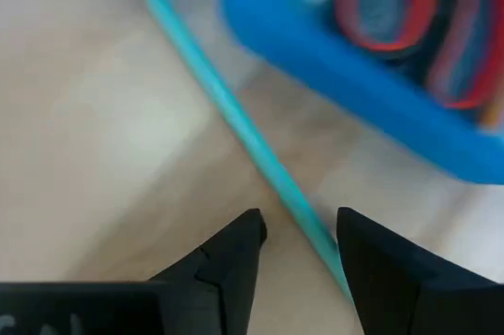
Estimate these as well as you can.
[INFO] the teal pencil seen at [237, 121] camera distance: 9.7cm
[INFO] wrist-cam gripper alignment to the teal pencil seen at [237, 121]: 2.0cm left / 3.7cm up
